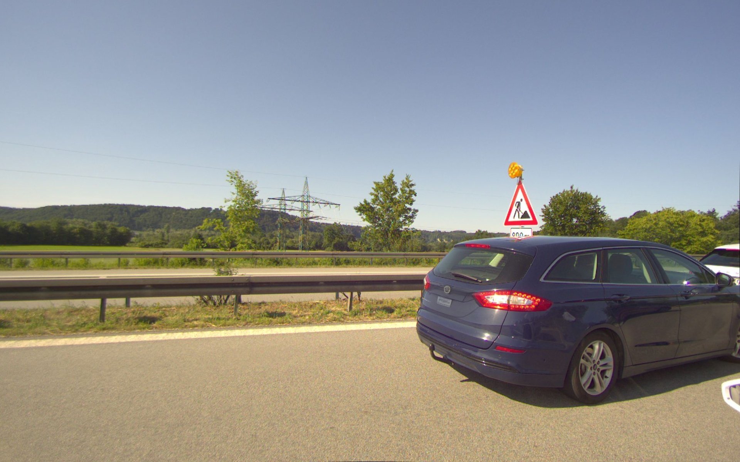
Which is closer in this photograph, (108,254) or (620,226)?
(108,254)

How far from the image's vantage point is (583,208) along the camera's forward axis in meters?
37.5

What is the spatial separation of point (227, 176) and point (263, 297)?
51.8 feet

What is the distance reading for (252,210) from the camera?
2462 centimetres

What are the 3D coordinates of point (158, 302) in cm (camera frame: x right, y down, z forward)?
(-450, 139, 798)

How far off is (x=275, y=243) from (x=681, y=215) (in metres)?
40.6

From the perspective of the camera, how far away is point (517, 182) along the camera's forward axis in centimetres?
880

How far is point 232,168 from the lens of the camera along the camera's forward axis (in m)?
22.9

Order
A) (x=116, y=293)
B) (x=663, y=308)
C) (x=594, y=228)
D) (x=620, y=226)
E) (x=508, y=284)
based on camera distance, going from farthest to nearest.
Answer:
(x=620, y=226)
(x=594, y=228)
(x=116, y=293)
(x=663, y=308)
(x=508, y=284)

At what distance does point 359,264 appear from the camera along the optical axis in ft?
64.6

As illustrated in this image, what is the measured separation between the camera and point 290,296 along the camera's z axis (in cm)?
999

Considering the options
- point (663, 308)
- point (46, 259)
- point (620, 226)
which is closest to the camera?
point (663, 308)

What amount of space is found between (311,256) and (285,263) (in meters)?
3.08

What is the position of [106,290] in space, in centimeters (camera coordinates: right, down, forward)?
(-393, 80, 560)

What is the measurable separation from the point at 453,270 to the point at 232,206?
2119 cm

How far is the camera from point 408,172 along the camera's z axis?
27.8 metres

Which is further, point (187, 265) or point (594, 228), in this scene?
point (594, 228)

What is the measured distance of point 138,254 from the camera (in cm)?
1741

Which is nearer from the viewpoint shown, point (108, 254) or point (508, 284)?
point (508, 284)

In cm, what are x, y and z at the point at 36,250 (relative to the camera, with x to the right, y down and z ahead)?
(-1452, 70, 1635)

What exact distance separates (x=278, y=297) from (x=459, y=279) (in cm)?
710

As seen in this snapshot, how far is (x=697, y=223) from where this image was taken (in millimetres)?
36815

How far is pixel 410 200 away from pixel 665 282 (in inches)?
928
